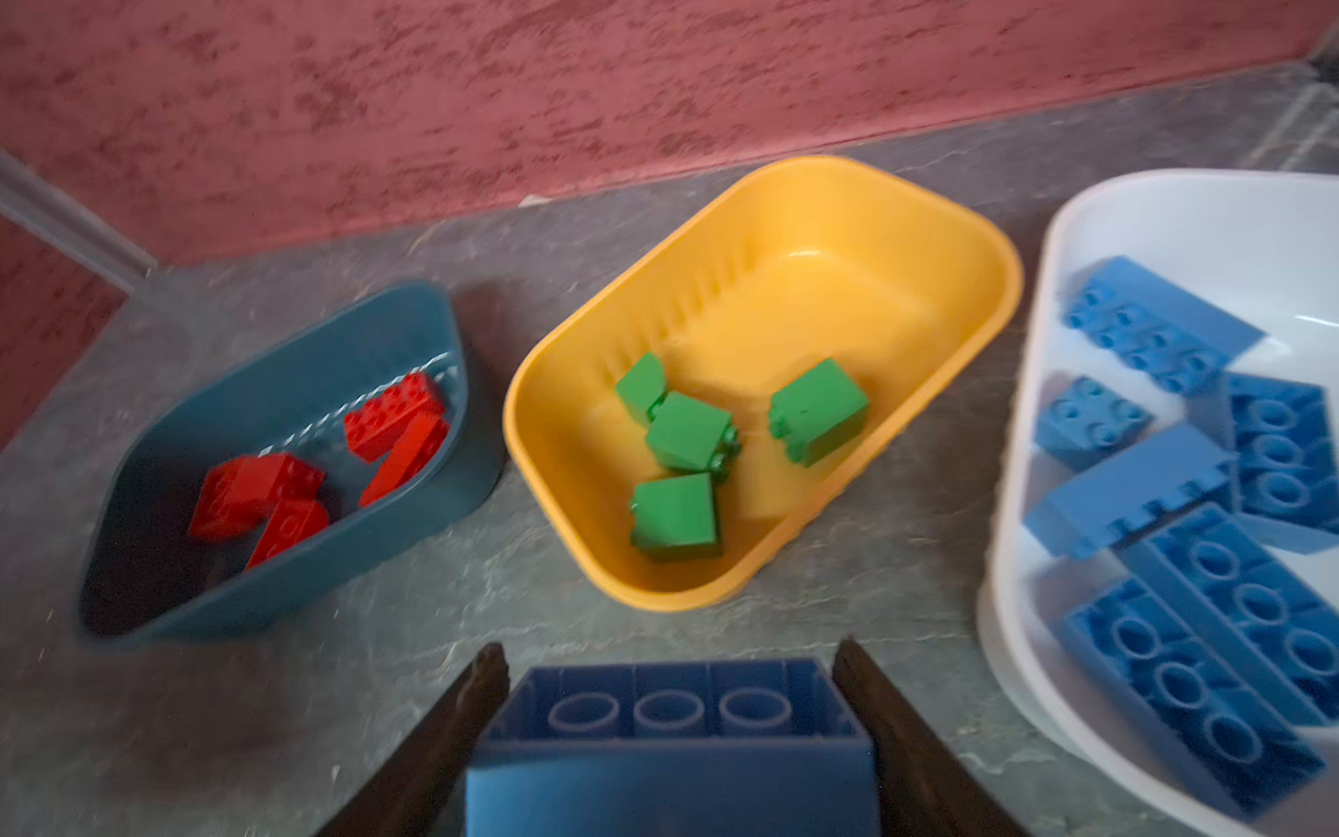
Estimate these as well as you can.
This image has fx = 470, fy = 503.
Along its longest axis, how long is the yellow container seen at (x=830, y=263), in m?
Looks like 0.245m.

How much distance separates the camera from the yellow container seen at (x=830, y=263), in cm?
Roughly 31.4cm from the viewpoint.

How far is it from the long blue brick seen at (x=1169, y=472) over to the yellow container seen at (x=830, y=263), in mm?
The distance is about 193mm.

